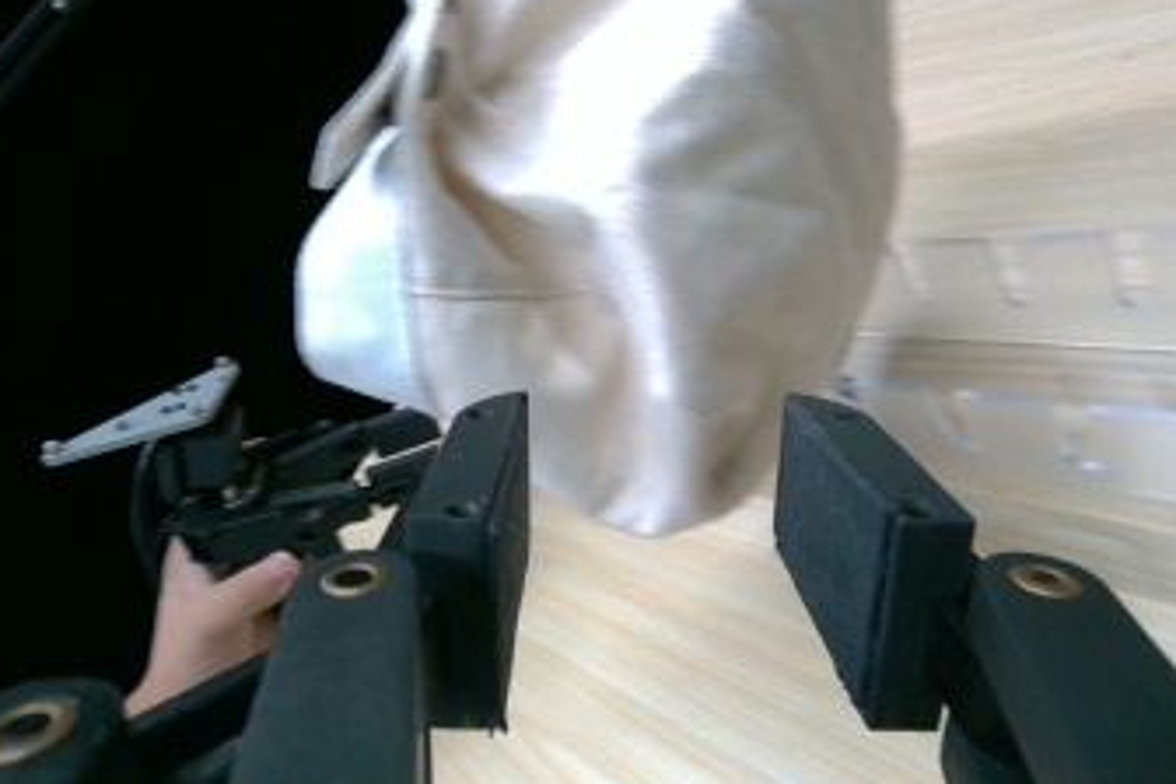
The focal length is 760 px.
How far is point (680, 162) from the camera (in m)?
0.170
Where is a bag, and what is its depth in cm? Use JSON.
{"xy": [593, 243], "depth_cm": 17.9}
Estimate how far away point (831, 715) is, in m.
0.291
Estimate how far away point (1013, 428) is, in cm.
29.1
